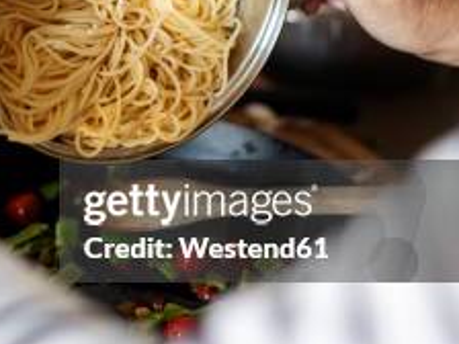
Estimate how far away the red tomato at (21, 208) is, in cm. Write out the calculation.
Edges: (5, 208), (41, 208)
Actual span ≈ 2.8 cm
Apparent span = 41 - 5 = 36 px
Focal length ≈ 1250 px
Depth = focal length * actual span / apparent span = 1250 * 2.8 / 36 = 97.2 cm
